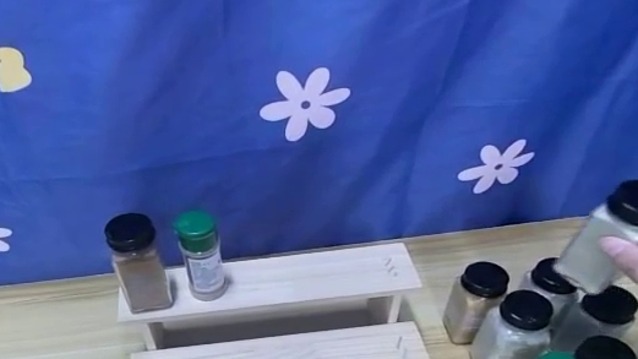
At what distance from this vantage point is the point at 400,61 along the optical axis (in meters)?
0.590

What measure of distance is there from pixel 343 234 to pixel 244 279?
22.7cm

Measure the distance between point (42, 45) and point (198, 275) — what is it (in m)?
0.251

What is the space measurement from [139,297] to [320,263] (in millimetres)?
188

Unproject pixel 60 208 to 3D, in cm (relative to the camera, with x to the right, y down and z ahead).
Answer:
(-28.1, 3.3, 59.9)

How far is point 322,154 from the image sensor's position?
64.6cm

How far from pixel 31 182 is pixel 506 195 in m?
0.571

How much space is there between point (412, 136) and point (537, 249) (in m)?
0.256

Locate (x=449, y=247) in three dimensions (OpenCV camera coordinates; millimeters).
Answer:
(166, 98, 776)

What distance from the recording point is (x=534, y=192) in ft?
2.600

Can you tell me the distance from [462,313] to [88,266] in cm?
43.4

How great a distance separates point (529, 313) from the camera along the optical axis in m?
0.565

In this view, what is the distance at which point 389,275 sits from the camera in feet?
1.919

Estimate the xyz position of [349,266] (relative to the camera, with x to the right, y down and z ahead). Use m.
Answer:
(0.031, 0.097, 0.588)

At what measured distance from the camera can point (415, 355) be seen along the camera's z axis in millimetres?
576

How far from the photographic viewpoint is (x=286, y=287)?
0.568 m

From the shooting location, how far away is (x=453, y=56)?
23.99 inches

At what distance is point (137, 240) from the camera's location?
1.559 feet
